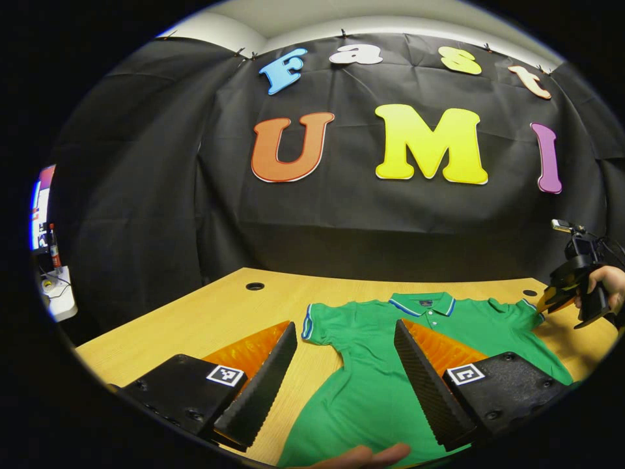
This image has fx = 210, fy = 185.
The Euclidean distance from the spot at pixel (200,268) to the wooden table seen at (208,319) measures 48.4 centimeters.
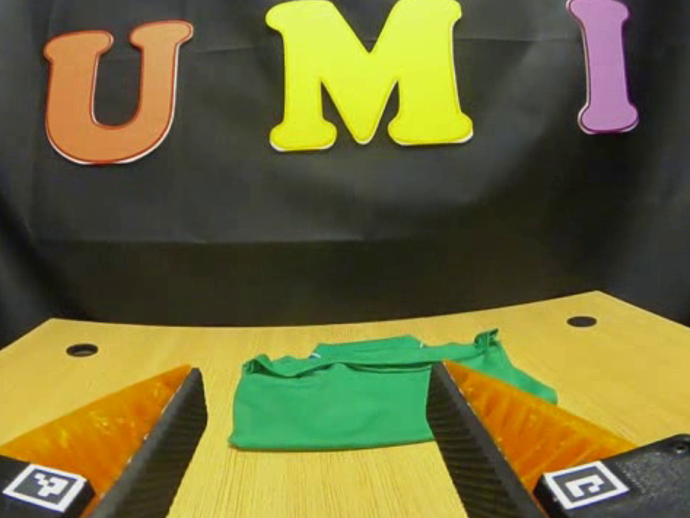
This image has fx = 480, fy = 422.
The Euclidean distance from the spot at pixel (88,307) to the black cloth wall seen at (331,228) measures 49.0 centimeters.
